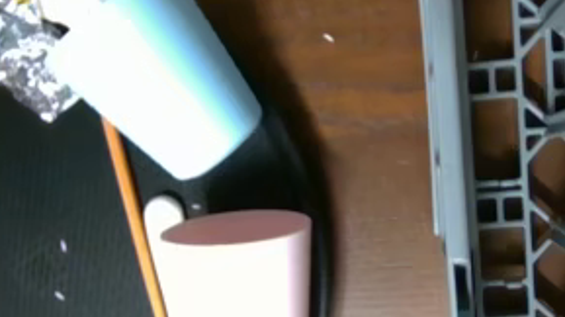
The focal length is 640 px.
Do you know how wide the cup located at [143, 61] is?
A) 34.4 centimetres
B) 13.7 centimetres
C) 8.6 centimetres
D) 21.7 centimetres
C
